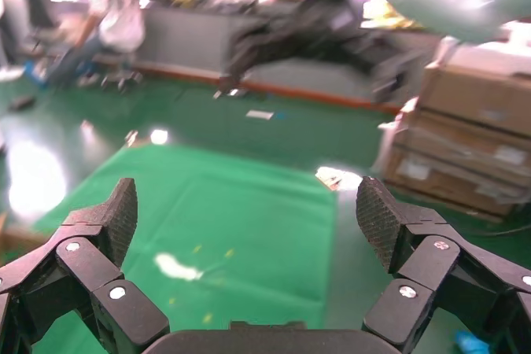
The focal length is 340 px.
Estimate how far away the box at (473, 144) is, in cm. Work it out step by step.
Physical span ≈ 10.4 cm
Edges: (465, 168), (479, 127)
Span in the image = sqrt((479 - 465)^2 + (168 - 127)^2) = 43 px
Distance = focal length * physical span / span in the image = 340 * 10.4 / 43 = 82.2 cm
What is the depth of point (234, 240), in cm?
68.8
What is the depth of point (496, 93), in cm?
74.3
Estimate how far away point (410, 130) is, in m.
0.866
